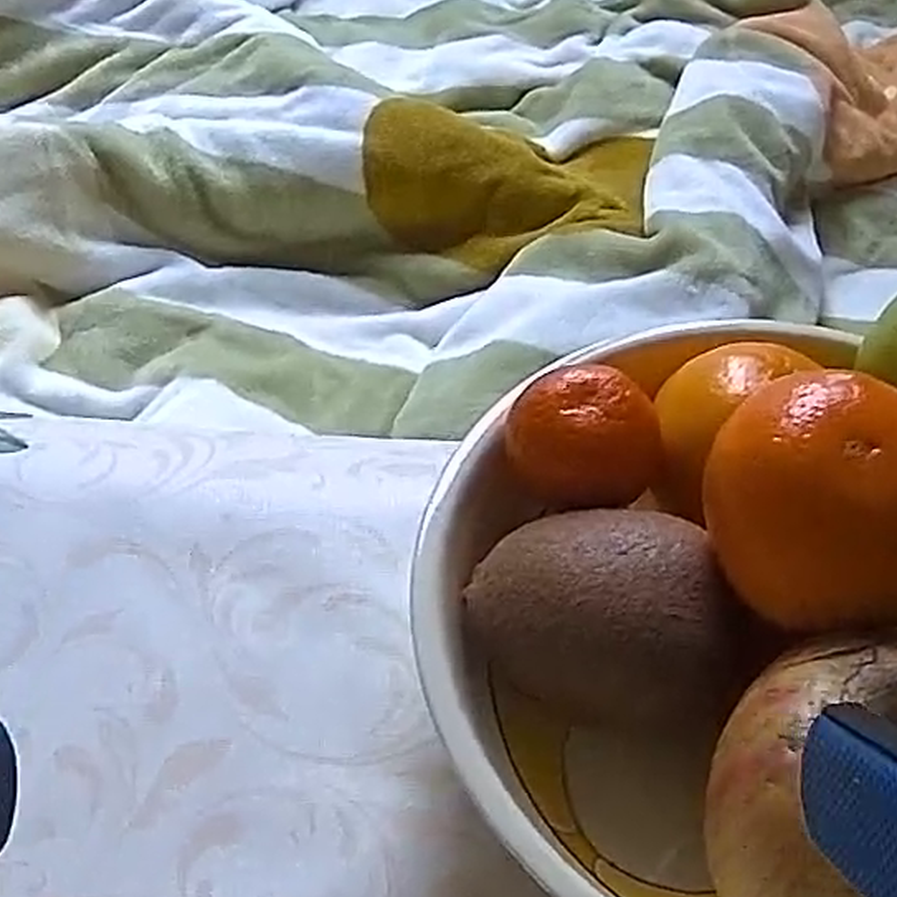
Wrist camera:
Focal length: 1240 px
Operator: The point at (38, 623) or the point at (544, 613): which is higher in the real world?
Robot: point at (544, 613)
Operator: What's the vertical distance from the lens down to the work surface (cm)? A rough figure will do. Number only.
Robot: 24
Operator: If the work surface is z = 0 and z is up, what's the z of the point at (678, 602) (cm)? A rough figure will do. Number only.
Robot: 5
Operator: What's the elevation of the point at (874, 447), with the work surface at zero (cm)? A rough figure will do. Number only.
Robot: 8
